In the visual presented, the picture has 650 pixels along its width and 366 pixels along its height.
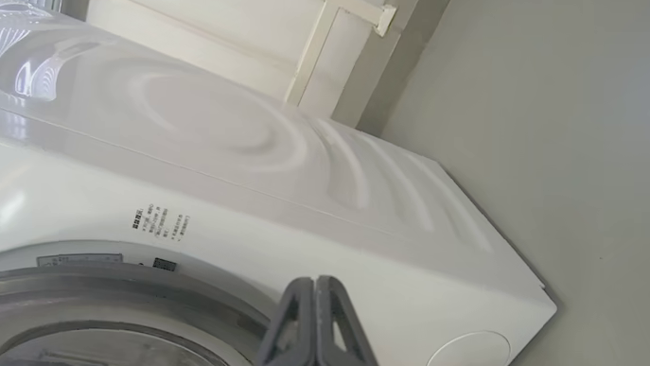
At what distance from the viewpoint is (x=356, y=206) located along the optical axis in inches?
20.30

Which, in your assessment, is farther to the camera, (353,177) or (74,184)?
(353,177)

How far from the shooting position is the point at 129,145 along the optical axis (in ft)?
1.405

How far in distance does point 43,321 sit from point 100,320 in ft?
0.174

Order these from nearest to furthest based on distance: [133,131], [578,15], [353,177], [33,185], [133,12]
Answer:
[33,185], [133,131], [353,177], [578,15], [133,12]

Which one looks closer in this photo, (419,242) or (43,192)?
(43,192)

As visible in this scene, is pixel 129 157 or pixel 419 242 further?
pixel 419 242

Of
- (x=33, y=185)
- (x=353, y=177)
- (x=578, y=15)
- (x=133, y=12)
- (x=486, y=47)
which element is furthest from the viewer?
(x=133, y=12)

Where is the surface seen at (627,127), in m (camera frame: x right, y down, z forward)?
(0.345, -0.063, 0.540)

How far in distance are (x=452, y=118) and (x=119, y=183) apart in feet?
2.229

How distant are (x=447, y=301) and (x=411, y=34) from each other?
71.8 centimetres

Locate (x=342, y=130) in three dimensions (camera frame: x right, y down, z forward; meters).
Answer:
(0.030, -0.082, 0.742)

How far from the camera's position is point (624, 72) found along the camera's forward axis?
1.865 ft

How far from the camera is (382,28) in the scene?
110.5 cm

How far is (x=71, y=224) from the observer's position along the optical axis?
0.396m

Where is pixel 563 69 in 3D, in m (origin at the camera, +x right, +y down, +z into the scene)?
(0.336, -0.158, 0.673)

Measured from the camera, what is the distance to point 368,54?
3.773ft

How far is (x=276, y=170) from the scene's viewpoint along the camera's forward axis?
51.0 cm

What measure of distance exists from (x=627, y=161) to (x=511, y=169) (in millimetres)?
188

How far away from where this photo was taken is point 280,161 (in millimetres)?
537

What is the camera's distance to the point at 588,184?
0.566 metres

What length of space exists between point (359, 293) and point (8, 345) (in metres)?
0.346

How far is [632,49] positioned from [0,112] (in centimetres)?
67.8
